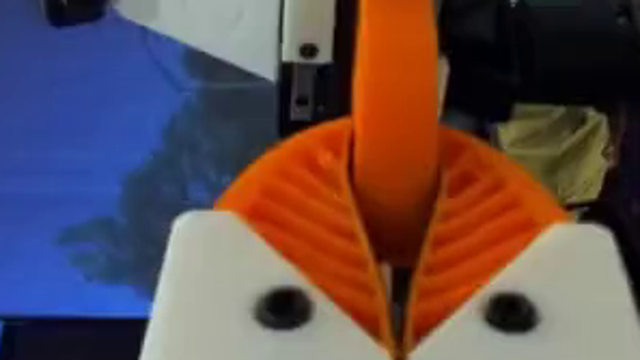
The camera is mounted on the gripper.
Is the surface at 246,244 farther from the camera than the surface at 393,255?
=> No.
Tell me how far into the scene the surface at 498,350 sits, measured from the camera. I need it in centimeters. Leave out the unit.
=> 10.8
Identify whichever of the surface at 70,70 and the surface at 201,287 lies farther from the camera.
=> surface at 70,70
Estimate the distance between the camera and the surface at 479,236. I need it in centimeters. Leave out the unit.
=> 13.2
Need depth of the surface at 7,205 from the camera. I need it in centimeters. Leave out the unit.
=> 238.8
